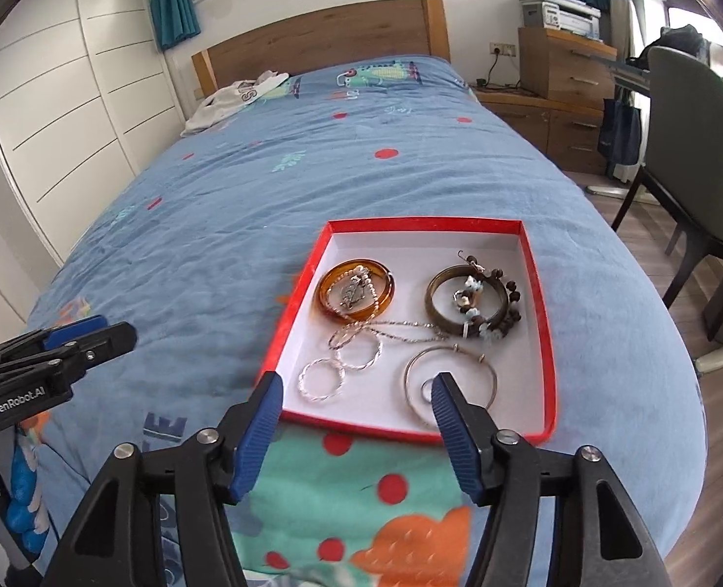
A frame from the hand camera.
i need the depth for the blue bedspread seen at <262, 220>
Use a full sentence.
Answer: The distance between the camera and the blue bedspread seen at <262, 220> comes out to 40.1 cm.
how far away is the wooden headboard seen at <321, 44> from the camera in this shot
Use a full sentence.
Answer: The distance between the camera and the wooden headboard seen at <321, 44> comes out to 127.8 cm.
depth from camera for the red box seen at <543, 337>
Use a full sentence.
Answer: In camera coordinates, the red box seen at <543, 337> has a depth of 18.2 cm.
Would you say the point at <432, 95> or the point at <174, 430> is farther from the camera? Use a full sentence.
Answer: Comparing the point at <174, 430> and the point at <432, 95>, the more distant object is the point at <432, 95>.
From where the camera stands, is the point at <452, 209> or the point at <596, 191> closer? Use a full sentence.
Answer: Looking at the point at <452, 209> and the point at <596, 191>, the camera sits closer to the point at <452, 209>.
How far does the camera sit from the point at <304, 50>? Use a full sentence.
Answer: The depth at the point at <304, 50> is 130.3 cm.
In terms of depth, which comes first from the camera: the point at <565, 413> or the point at <355, 73>? Use a full sentence.
Answer: Depth-wise, of the point at <565, 413> and the point at <355, 73>, the nearer is the point at <565, 413>.
